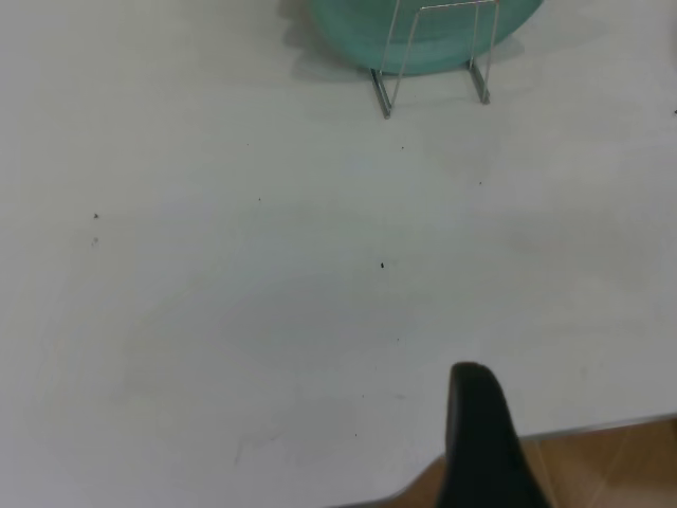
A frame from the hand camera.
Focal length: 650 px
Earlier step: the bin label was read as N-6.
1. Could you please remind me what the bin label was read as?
N-6
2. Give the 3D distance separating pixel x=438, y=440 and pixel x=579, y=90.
Around 12.9 in.
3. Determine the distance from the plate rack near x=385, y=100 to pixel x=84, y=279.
11.1 in
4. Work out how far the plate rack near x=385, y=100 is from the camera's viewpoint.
The camera is 21.8 in from the plate rack near x=385, y=100.
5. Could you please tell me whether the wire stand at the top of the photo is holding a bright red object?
No, the object is teal-green.
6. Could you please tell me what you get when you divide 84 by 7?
Dividing 84 by 7 gives 12.
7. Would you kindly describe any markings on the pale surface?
The pale surface has small dark specks scattered over it.
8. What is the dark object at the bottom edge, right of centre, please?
Probably a gripper finger.
